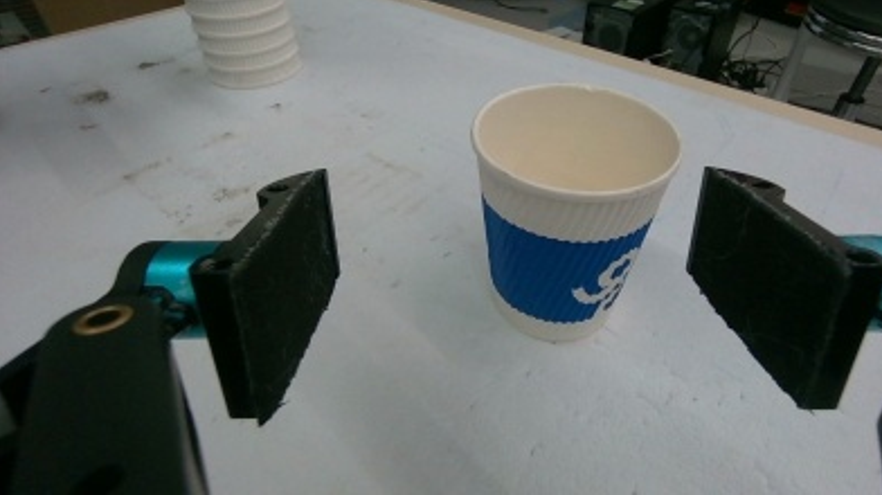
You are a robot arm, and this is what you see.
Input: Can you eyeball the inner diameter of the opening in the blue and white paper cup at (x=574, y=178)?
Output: 0.068 meters
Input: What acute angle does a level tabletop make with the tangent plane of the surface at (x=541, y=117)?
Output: 75 degrees
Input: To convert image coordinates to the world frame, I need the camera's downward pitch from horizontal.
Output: 44 degrees
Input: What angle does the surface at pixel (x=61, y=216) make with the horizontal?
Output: 0 degrees
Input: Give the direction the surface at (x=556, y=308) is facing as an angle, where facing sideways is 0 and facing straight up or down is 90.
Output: 4 degrees
